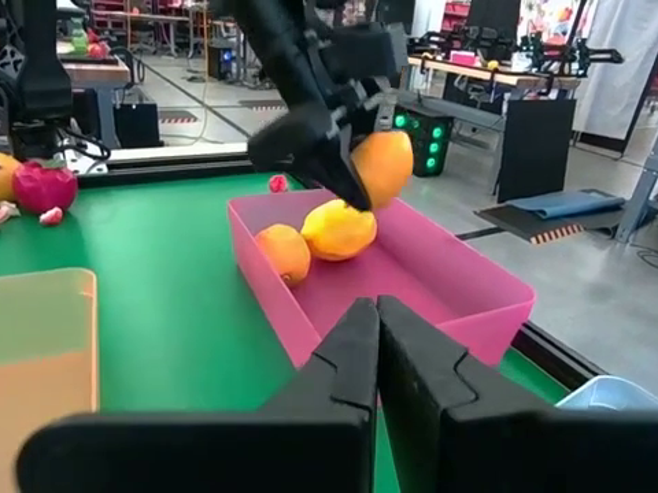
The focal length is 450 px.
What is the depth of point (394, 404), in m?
0.086
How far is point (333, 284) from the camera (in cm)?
45.4
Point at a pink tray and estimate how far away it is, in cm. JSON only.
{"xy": [417, 266], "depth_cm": 46.6}
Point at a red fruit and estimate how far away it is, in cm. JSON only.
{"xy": [45, 184], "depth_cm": 51.0}
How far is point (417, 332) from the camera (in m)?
0.084
